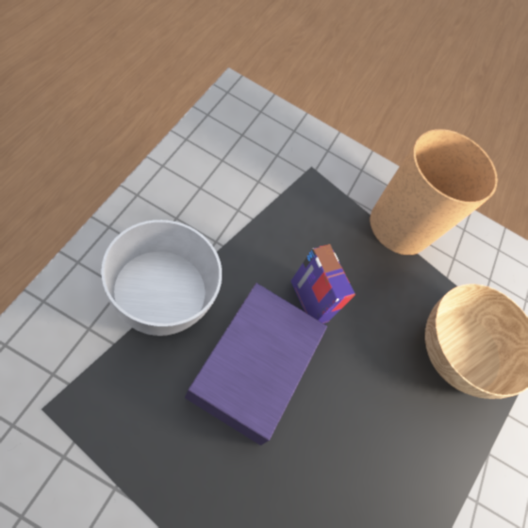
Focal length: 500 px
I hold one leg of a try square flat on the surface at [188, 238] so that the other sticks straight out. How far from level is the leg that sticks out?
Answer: 6 deg
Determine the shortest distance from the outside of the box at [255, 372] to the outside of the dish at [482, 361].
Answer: 10.8 cm
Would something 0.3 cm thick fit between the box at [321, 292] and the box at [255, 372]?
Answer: Yes
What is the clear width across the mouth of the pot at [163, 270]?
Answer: 10.0 cm
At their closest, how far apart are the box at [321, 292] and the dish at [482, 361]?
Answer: 9.6 cm
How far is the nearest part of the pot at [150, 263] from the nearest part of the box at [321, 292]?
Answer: 8.4 cm
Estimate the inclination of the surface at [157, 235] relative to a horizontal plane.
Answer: 81 deg
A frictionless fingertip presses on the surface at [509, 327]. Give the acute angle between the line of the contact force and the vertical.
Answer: 71 deg
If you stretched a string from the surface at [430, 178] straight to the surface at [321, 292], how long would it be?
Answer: 21.5 cm
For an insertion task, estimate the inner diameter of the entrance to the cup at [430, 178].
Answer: 8.8 cm
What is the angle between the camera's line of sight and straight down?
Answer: 31 deg
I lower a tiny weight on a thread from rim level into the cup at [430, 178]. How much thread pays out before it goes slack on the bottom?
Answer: 11.5 cm
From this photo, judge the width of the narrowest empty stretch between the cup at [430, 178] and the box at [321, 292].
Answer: 10.2 cm
